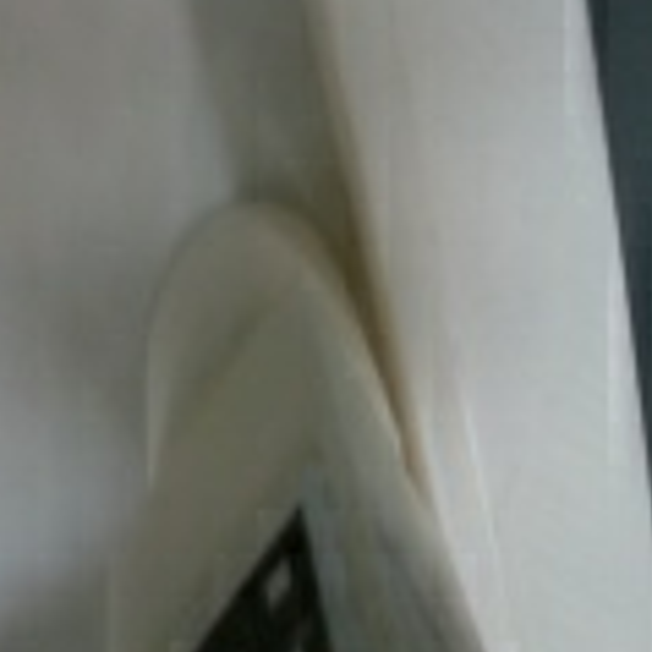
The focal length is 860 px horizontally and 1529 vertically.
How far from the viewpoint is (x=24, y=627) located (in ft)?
0.44

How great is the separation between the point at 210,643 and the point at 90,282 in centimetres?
5.3

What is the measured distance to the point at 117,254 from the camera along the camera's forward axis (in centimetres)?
12.5

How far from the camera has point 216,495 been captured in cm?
9.4

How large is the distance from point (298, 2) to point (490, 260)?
35 mm

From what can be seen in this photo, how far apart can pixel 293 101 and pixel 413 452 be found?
3.4cm

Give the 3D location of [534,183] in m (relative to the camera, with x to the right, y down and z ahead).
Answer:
(0.024, -0.009, 0.106)

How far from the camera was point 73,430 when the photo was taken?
0.425 feet

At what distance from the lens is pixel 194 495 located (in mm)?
97

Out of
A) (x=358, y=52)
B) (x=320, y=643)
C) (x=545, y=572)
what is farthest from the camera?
(x=545, y=572)

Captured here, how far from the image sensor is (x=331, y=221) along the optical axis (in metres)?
0.13

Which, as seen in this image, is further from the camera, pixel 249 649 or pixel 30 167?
pixel 30 167

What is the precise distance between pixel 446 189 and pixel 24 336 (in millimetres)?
63

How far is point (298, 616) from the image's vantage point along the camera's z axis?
0.08 meters

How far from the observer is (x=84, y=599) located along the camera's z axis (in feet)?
0.45

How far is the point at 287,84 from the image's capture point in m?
0.12

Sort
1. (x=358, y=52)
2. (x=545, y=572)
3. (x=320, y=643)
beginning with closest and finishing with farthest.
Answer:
1. (x=320, y=643)
2. (x=358, y=52)
3. (x=545, y=572)

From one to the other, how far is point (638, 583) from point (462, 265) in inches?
1.51

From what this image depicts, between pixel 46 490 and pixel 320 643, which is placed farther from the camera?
pixel 46 490

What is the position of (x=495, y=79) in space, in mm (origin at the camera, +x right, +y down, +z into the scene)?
(19, -16, 102)

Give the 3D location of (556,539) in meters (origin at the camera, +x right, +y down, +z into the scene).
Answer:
(0.030, 0.016, 0.118)

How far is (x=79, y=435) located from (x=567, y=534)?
0.07 metres
